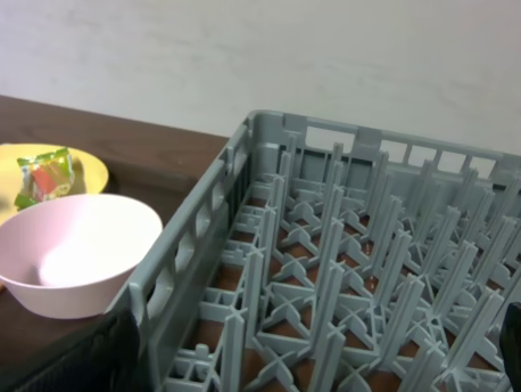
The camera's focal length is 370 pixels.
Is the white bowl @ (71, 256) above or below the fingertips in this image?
above
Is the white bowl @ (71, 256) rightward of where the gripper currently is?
no
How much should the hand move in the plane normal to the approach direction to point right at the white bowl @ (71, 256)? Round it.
21 centimetres left, 10 centimetres down
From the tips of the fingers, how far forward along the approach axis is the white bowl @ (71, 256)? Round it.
about 20 centimetres
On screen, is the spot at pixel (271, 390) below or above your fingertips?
below
